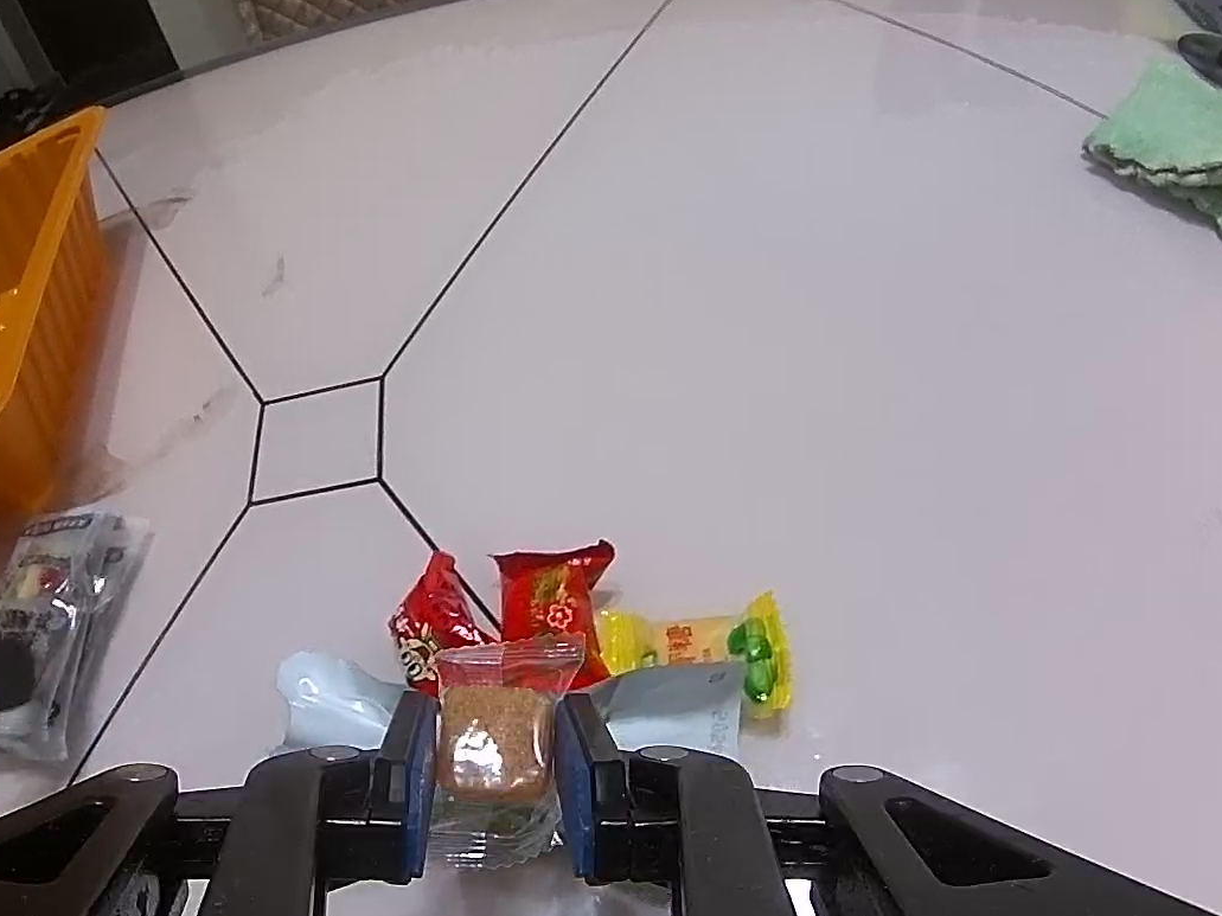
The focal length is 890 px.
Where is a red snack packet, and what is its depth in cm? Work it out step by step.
Position in the image: (434, 621)
Endpoints: (394, 645), (470, 606)
Size in pixels = √((470 − 394)² + (645 − 606)²) = 85 px
True size ≈ 2.1 cm
Distance from the camera = focal length × true size / size in pixels = 890 × 2.1 / 85 = 22.0 cm
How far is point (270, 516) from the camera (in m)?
0.279
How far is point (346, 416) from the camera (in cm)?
29.7
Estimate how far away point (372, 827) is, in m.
0.090
